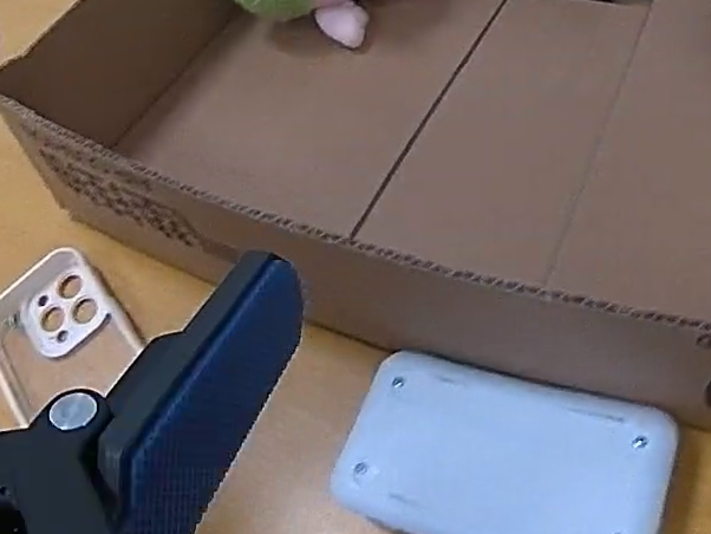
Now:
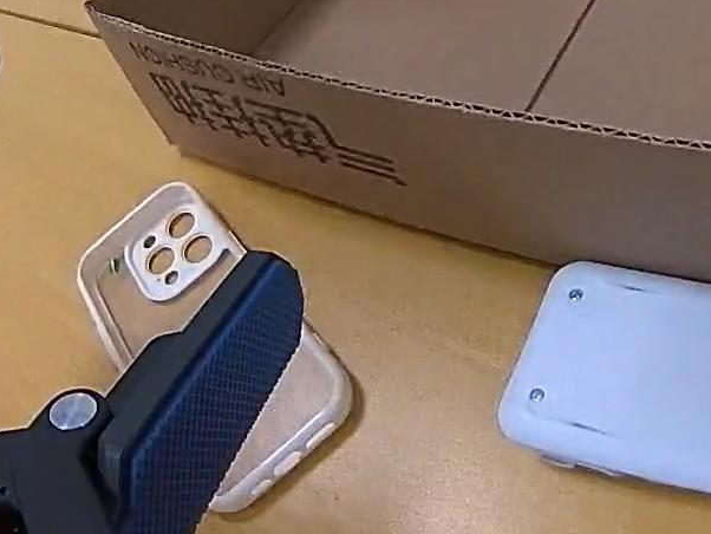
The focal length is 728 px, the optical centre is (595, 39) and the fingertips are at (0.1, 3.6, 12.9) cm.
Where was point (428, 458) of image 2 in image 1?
[276, 512]
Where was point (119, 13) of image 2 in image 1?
[12, 94]
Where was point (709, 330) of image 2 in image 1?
[512, 423]
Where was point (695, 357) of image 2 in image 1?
[498, 446]
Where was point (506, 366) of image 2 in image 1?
[340, 439]
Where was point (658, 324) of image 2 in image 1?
[469, 415]
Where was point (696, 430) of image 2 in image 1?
[496, 509]
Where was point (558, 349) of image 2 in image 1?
[381, 429]
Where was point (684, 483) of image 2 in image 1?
out of view
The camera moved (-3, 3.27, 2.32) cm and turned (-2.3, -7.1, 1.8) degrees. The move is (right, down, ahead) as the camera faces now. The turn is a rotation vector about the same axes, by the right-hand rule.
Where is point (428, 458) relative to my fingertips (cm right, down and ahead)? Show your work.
In image 1: (276, 512)
Lens distortion: too large to triangulate
Depth ≈ 19.7 cm
Right of the camera ≈ -5.2 cm
Down from the camera ≈ 13.2 cm
Offset = (right, down, depth) − fingertips = (-5.2, 13.2, 19.7) − (0.1, 3.6, 12.9) = (-5.3, 9.6, 6.8) cm
Would the fingertips close on that exact spot? no
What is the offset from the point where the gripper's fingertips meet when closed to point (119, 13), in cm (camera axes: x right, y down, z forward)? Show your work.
In image 1: (12, 94)
Lens distortion: too large to triangulate
Depth ≈ 27.7 cm
Right of the camera ≈ -21.5 cm
Down from the camera ≈ -1.2 cm
Offset = (right, down, depth) − fingertips = (-21.5, -1.2, 27.7) − (0.1, 3.6, 12.9) = (-21.6, -4.8, 14.8) cm
Would the fingertips close on that exact spot? no
